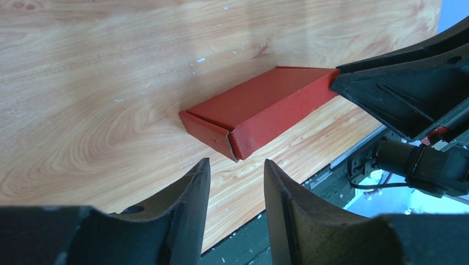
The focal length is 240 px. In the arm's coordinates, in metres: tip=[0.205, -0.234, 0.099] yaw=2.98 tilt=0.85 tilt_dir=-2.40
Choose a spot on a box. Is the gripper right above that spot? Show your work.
Box: at (240, 120)
Where the gripper would land: (178, 131)
Offset right in the image ~ 0.016 m
Offset up in the image ~ 0.023 m
Image right, in the arm's axes = (cos(yaw), sin(yaw)) = (cos(2.98), sin(2.98)) = (-0.987, 0.161)
Image up, in the arm's axes = (-sin(yaw), cos(yaw)) = (-0.161, -0.987)
Move = offset right * image right + offset up * image up = 0.016 * (-0.987, 0.161) + 0.023 * (-0.161, -0.987) = (-0.019, -0.020) m
New position = tip + move = (0.205, -0.234) + (-0.019, -0.020) = (0.186, -0.254) m
Distance to move = sqrt((-0.019)**2 + (-0.020)**2) = 0.028 m
Lined up (within 0.02 m)? 0.028 >= 0.02, so no
